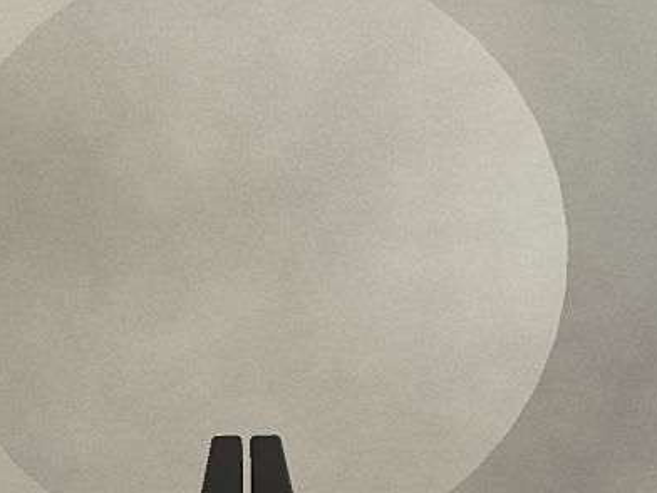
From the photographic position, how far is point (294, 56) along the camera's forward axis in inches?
6.38

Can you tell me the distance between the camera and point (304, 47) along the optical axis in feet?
0.531

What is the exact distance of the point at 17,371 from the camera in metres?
0.173

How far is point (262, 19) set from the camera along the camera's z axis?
0.523ft

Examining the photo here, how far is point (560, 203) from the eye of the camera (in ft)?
0.576

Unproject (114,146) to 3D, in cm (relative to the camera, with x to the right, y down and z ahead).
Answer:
(-4.2, -2.0, 16.3)

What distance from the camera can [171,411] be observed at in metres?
0.179

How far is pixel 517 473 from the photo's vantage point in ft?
0.618

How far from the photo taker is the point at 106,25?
0.157 m

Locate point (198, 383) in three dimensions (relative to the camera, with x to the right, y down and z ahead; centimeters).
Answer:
(-2.8, 2.9, 17.8)

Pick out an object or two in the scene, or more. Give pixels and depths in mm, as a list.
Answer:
- plate (250, 193): 168 mm
